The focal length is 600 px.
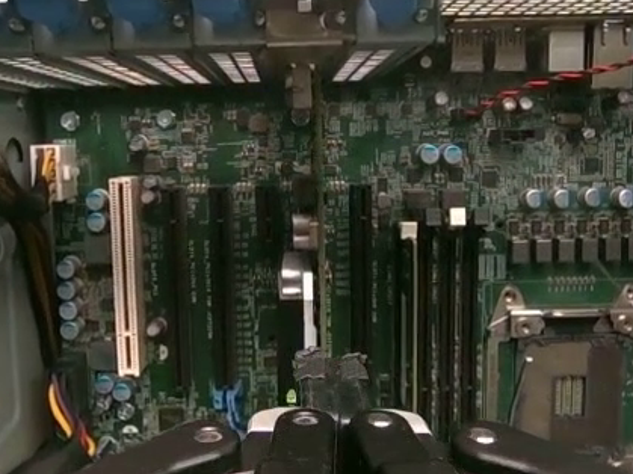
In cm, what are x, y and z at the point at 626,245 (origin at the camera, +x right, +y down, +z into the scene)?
(13.8, 0.3, 27.0)

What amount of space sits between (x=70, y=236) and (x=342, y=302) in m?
0.12

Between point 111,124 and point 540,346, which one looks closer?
point 111,124

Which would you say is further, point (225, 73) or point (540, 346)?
point (540, 346)

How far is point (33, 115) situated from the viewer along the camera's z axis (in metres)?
0.25

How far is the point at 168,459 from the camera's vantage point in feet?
0.31

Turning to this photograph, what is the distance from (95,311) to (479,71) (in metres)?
0.20

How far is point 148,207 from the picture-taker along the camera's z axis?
0.847 feet

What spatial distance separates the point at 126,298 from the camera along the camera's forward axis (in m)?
0.25

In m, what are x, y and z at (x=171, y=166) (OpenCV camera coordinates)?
(-0.063, -0.031, 0.256)

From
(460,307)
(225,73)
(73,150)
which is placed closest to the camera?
(225,73)

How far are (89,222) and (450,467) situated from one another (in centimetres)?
20.2

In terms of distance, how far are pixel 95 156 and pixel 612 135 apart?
0.750 ft

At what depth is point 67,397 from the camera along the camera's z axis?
0.24m

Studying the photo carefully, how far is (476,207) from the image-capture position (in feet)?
0.87

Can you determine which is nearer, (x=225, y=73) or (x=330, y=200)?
(x=225, y=73)

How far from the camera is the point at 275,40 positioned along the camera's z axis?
148mm

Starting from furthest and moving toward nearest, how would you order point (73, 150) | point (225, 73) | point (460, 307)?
point (460, 307), point (73, 150), point (225, 73)

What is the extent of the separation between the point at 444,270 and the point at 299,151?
0.08 meters

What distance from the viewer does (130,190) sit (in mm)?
245

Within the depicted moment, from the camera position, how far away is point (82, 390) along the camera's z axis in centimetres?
26.0

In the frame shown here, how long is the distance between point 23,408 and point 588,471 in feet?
0.74

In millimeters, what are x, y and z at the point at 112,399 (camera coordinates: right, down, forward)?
(-92, 73, 268)
